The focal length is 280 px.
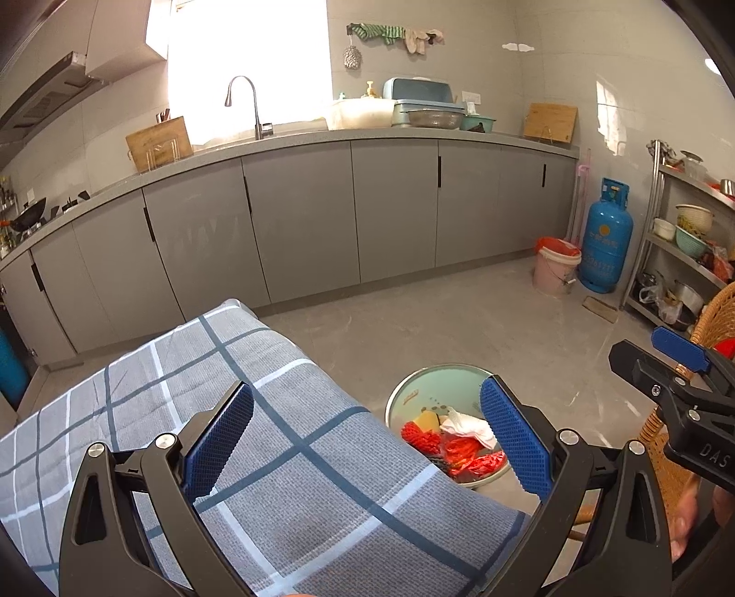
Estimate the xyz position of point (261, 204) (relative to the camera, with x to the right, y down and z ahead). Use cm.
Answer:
(-39.4, -37.3, 100.1)

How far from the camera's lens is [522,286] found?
54.41 inches

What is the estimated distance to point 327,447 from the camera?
0.25 meters

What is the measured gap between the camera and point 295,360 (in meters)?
0.35

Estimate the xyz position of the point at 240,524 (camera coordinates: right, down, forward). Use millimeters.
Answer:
(-109, 196, 174)

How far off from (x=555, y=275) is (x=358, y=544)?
1.47 m

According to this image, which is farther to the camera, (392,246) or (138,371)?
(392,246)

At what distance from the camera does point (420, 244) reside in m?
1.33

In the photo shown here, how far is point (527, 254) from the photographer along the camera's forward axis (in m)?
1.65

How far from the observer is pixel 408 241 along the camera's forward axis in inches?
51.40

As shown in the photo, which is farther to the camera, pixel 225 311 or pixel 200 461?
pixel 225 311

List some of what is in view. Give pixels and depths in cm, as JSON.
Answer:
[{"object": "checked cloth", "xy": [284, 441], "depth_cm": 25.5}]

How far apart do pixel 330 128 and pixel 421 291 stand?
0.91 meters

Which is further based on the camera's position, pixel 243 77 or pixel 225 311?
pixel 243 77

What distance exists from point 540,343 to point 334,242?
3.220 feet

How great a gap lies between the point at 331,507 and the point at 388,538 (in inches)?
2.20

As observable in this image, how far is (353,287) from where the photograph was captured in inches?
52.99

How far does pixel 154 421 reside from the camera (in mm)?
259
